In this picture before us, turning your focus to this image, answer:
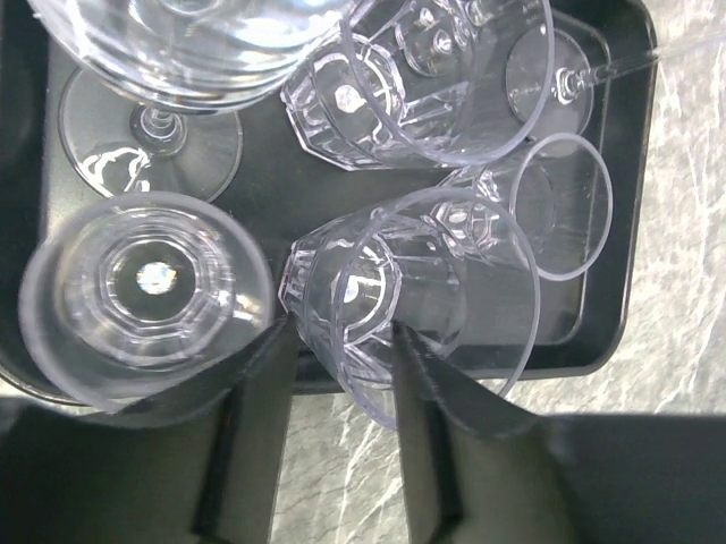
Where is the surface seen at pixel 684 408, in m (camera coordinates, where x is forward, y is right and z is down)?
(0.383, 0.282, 0.117)

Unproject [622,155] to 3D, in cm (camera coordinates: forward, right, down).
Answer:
(29.4, 17.5, -8.0)

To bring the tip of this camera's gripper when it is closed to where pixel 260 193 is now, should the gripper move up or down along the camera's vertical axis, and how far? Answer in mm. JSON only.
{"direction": "up", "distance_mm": 55}

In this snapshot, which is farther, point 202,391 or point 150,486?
point 202,391

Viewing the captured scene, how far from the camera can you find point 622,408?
34.3 cm

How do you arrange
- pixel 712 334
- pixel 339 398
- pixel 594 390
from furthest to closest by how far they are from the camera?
pixel 712 334 → pixel 594 390 → pixel 339 398

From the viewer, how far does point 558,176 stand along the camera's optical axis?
0.939 feet

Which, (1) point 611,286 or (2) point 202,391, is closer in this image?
(2) point 202,391

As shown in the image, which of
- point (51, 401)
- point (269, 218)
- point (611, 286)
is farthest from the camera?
point (611, 286)

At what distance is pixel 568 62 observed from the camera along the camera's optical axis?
279 millimetres

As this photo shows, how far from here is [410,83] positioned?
233mm

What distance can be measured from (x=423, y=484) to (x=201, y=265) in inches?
5.66

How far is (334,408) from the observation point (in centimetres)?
23.2

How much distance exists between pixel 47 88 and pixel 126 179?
0.134ft

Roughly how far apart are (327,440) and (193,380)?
0.156 meters

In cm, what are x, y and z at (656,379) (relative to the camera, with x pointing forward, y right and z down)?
(36.0, 24.1, 8.5)

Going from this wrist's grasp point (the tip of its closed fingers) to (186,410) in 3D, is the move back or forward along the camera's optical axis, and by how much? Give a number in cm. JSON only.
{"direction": "back", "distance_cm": 7.6}

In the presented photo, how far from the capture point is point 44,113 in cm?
16.4

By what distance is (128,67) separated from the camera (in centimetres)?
7.7

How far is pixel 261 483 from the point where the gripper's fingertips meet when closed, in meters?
0.061

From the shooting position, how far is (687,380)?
38.0 cm

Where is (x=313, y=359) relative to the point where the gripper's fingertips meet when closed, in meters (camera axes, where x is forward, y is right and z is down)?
(0.067, -0.017, 0.024)

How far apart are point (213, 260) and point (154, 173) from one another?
0.140 feet

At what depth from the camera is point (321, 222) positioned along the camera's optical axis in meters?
0.218

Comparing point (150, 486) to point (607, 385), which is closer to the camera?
point (150, 486)

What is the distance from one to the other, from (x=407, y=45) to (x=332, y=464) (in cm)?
22.3

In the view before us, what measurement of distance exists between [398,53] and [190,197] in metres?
0.130
